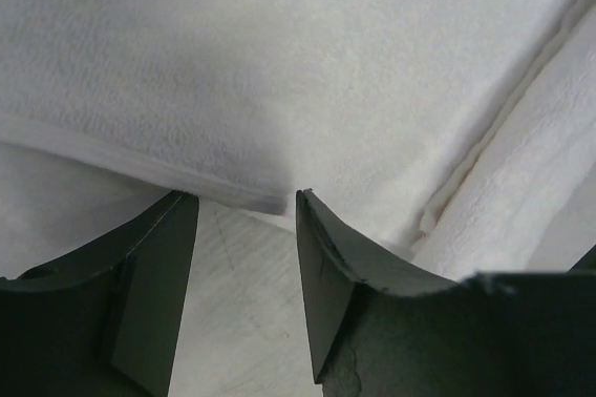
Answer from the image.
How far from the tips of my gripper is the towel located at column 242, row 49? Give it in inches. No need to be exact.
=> 2
